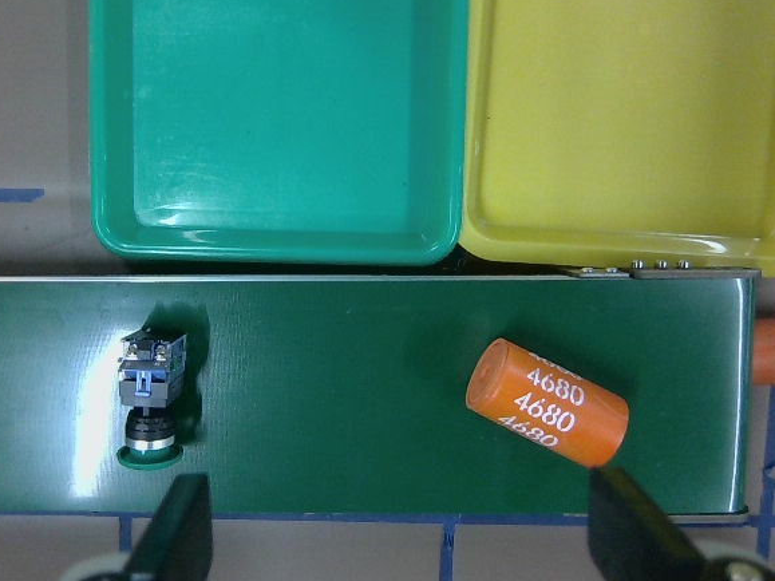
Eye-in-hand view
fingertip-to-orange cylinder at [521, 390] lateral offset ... Right: 8.4 centimetres.
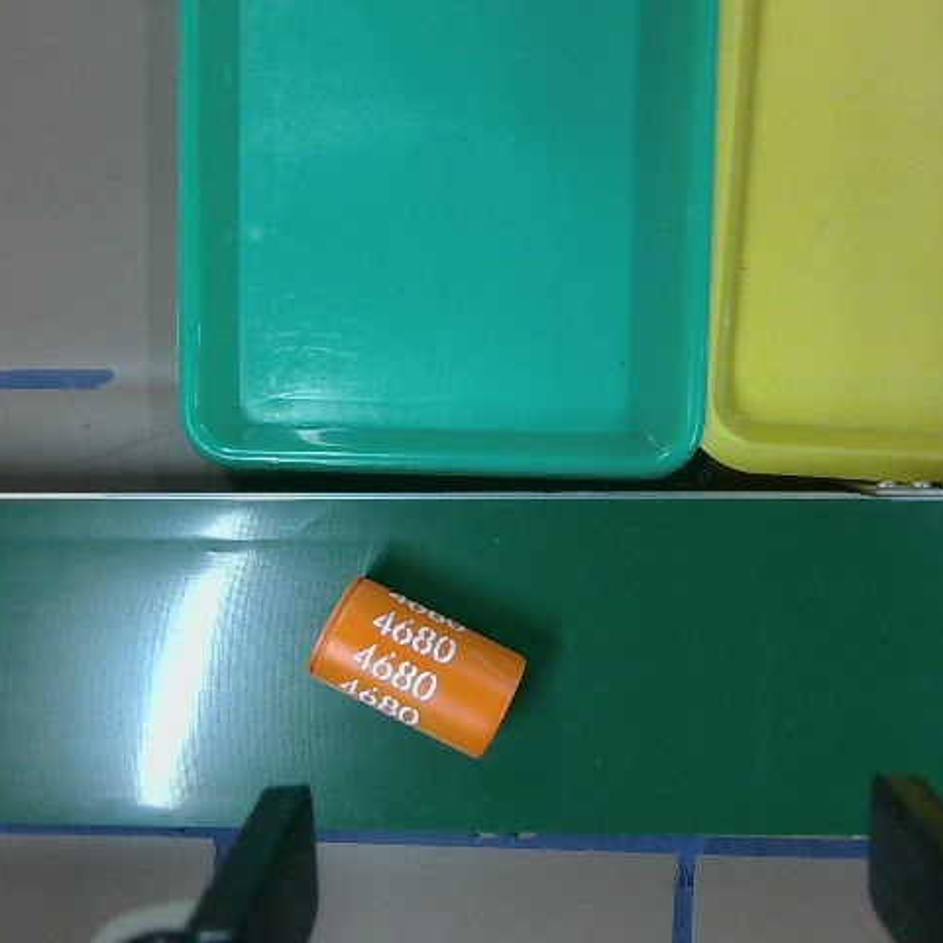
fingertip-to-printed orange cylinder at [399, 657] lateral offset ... Left: 6.2 centimetres.
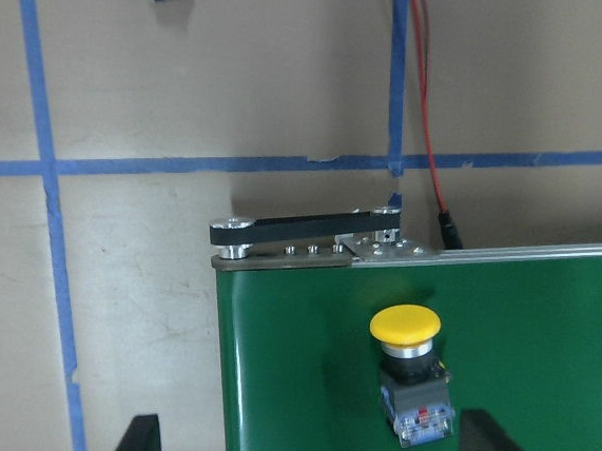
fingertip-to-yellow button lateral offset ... Right: 6.2 centimetres.
